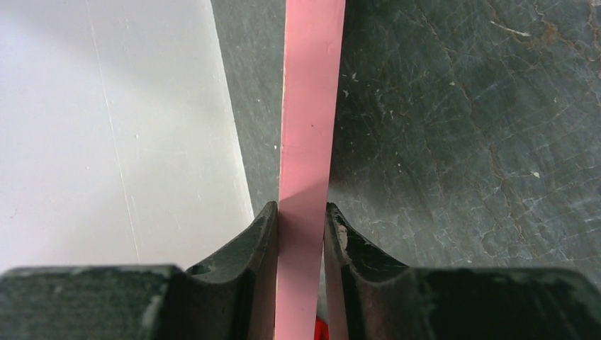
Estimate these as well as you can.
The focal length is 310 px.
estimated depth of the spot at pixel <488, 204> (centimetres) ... 27.8
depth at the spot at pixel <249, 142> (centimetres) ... 63.8
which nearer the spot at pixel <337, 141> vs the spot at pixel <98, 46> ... spot at pixel <337, 141>
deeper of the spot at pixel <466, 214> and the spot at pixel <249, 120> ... spot at pixel <249, 120>
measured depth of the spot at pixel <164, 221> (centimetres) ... 60.8
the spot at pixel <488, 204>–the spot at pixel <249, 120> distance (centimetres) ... 46.8
